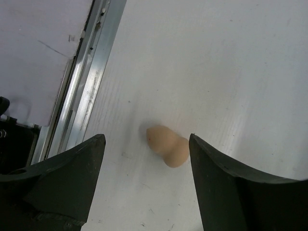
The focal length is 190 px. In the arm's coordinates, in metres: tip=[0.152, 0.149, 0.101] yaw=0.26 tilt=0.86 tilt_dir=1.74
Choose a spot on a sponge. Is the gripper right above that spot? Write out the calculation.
Sponge: at (167, 145)
Where the gripper would land: (141, 129)
Gap right in the picture ≈ 0.029 m
Gap up in the picture ≈ -0.016 m
Picture right, in the arm's axes = (cos(yaw), sin(yaw)) = (cos(0.26), sin(0.26)) = (0.966, 0.257)
Picture up, in the arm's axes = (-sin(yaw), cos(yaw)) = (-0.257, 0.966)
Move = gap right × picture right + gap up × picture up = 0.029 × (0.966, 0.257) + (-0.016) × (-0.257, 0.966) = (0.032, -0.008) m
Goal = tip + move = (0.152, 0.149) + (0.032, -0.008) = (0.184, 0.141) m
Length of the move = √(0.032² + (-0.008)²) = 0.033 m
Lined up (within 0.02 m)? 0.033 ≥ 0.02, so no
